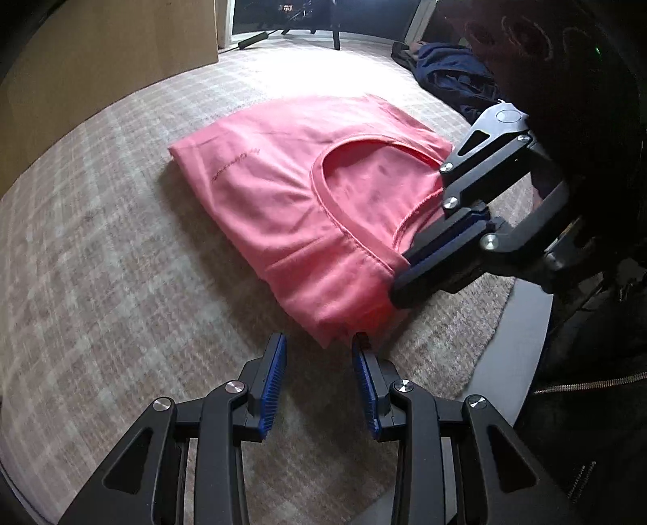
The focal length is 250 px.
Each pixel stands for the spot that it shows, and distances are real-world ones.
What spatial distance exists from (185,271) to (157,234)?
0.151 feet

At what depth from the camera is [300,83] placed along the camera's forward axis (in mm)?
309

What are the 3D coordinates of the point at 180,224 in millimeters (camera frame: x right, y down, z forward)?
(-113, -40, 175)

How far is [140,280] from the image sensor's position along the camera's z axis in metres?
0.152

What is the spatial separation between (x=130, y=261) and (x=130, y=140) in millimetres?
185

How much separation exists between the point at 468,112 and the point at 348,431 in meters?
0.558

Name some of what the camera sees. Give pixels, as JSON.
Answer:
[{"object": "folded pink garment", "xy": [291, 194]}]

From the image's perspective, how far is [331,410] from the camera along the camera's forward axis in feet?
0.458

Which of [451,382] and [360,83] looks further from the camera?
[360,83]

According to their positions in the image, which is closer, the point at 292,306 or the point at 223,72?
the point at 292,306

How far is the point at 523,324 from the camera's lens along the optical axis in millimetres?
194

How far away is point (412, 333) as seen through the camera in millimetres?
168

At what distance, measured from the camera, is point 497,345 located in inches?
7.00

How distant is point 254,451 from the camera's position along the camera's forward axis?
0.392 ft

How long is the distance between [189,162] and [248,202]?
8.1cm

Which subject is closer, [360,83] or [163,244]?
[163,244]

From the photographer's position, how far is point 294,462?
0.397 ft

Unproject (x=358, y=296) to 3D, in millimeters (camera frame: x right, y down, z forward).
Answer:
(19, 11, 127)
